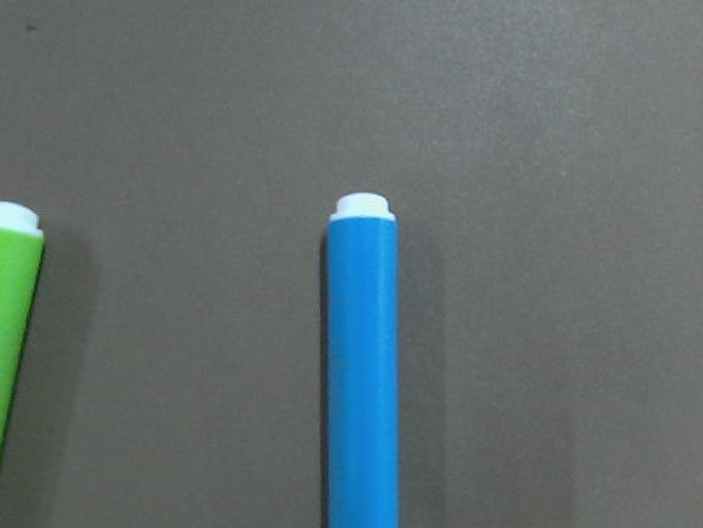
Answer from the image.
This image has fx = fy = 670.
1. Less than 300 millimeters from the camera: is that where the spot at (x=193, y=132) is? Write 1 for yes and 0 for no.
1
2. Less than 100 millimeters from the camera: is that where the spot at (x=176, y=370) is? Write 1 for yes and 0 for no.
0
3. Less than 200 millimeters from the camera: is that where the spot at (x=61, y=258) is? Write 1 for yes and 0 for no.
1
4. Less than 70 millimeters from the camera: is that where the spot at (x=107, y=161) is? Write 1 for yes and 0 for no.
0
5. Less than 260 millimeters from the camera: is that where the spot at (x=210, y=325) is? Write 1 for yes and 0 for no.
1
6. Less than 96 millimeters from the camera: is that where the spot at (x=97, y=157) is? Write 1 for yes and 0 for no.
0
